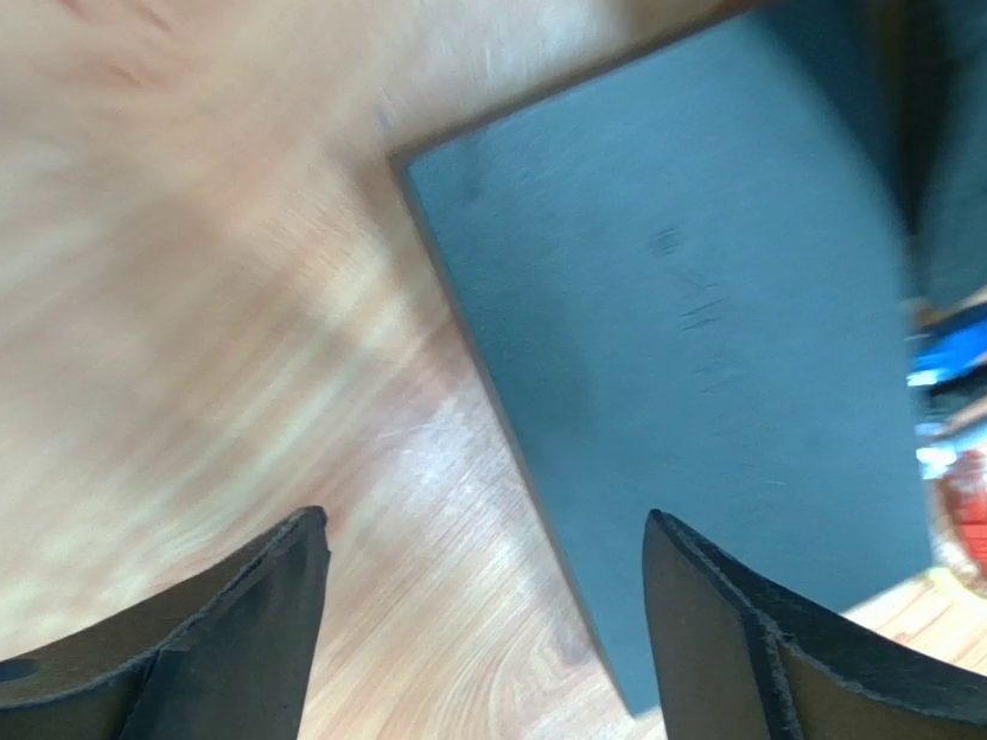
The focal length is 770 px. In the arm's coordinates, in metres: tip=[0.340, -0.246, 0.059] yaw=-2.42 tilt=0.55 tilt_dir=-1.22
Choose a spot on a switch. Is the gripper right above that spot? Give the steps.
Switch: pixel (681, 338)
Going straight down, the gripper lands at: (441, 437)
Gap right in the image ≈ 0.051 m
Gap up in the image ≈ 0.029 m
Image right, in the arm's axes = (cos(yaw), sin(yaw)) = (cos(-2.42), sin(-2.42)) = (-0.751, -0.661)
Image up, in the arm's axes = (-sin(yaw), cos(yaw)) = (0.661, -0.751)
Move = gap right × image right + gap up × image up = 0.051 × (-0.751, -0.661) + 0.029 × (0.661, -0.751) = (-0.019, -0.055) m
Goal = tip + move = (0.340, -0.246) + (-0.019, -0.055) = (0.321, -0.301) m
Length of the move = √((-0.019)² + (-0.055)²) = 0.058 m
Lined up (within 0.02 m)? 0.058 ≥ 0.02, so no
